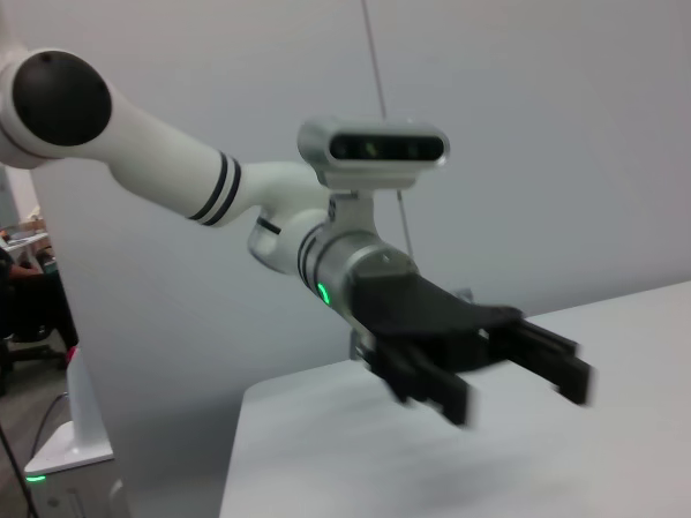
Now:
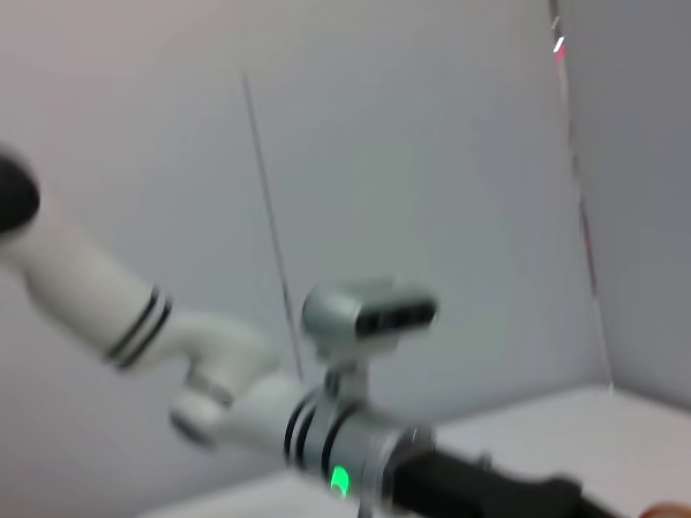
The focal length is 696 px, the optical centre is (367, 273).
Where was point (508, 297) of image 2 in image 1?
[640, 175]
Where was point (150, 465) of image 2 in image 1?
[265, 339]
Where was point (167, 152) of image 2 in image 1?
[273, 19]
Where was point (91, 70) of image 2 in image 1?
out of view
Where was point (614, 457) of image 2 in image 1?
out of view
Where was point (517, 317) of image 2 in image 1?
[649, 198]
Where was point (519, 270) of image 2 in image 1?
[655, 145]
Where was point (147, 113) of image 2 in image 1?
out of view
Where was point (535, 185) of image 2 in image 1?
[680, 46]
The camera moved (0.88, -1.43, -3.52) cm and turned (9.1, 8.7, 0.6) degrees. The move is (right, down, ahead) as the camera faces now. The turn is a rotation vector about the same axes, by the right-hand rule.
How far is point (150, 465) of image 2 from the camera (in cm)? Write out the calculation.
In image 1: (265, 339)
Lens distortion: small
Without the rotation = (265, 339) rotated by (-9.1, -8.7, -0.6) degrees = (150, 460)
Disparity in y = 460 - 465 = -5 px, too small to triangulate
Depth ≈ 87.1 cm
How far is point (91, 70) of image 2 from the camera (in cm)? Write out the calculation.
In image 1: out of view, so can't triangulate
Depth ≈ 83.8 cm
